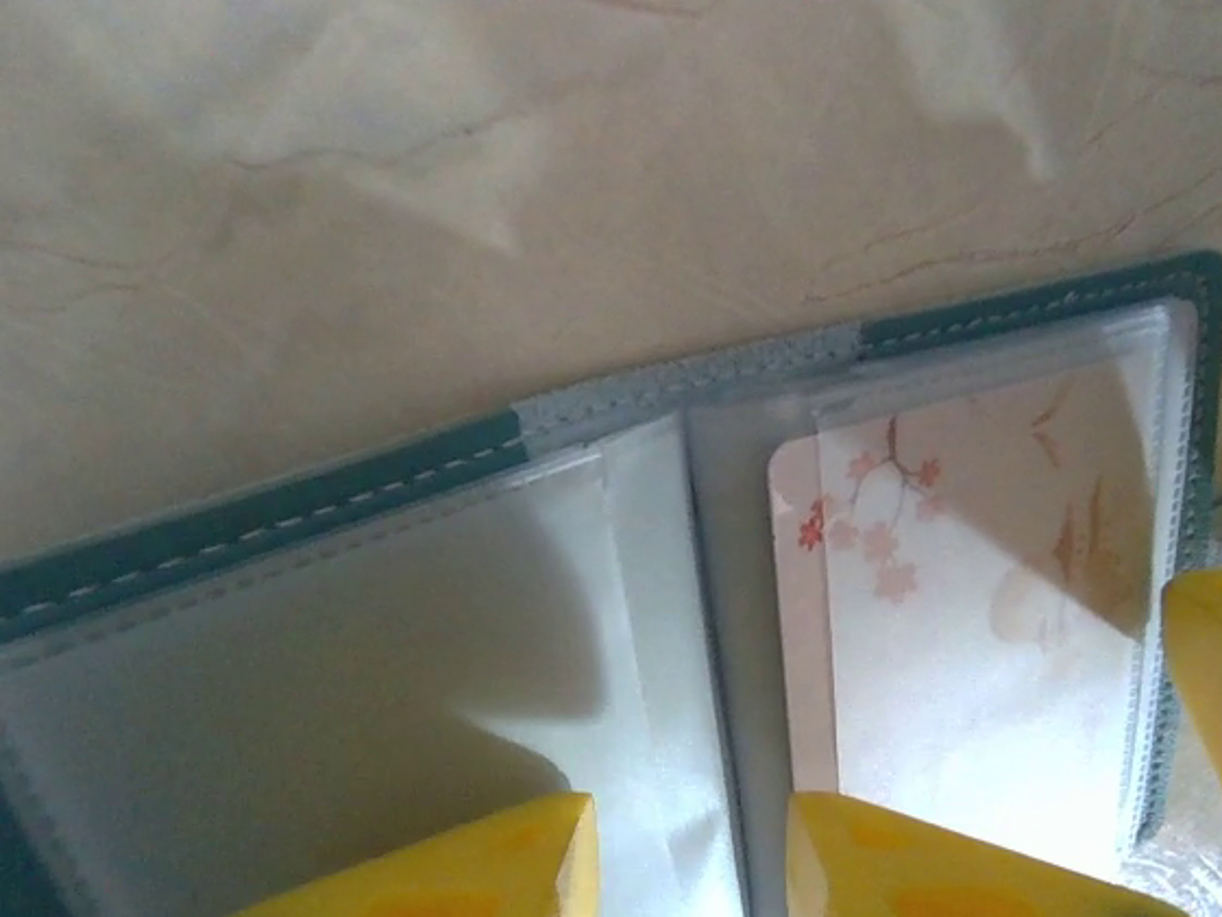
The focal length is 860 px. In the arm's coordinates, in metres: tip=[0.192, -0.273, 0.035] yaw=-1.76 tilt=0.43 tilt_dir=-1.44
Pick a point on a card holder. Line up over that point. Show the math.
Card holder: pixel (277, 682)
Spot straight below the gripper: (651, 776)
Error right in the picture ≈ -0.038 m
Error up in the picture ≈ 0.020 m
Picture right, in the arm's axes = (cos(yaw), sin(yaw)) = (cos(-1.76), sin(-1.76)) = (-0.188, -0.982)
Picture up, in the arm's axes = (-sin(yaw), cos(yaw)) = (0.982, -0.188)
Move = error right · picture right + error up · picture up = -0.038 · (-0.188, -0.982) + 0.020 · (0.982, -0.188) = (0.027, 0.034) m
Target = tip + move = (0.192, -0.273) + (0.027, 0.034) = (0.219, -0.239) m
Distance to move = √(0.027² + 0.034²) = 0.043 m
Lined up before the move (within 0.02 m)? 0.043 ≥ 0.02, so no
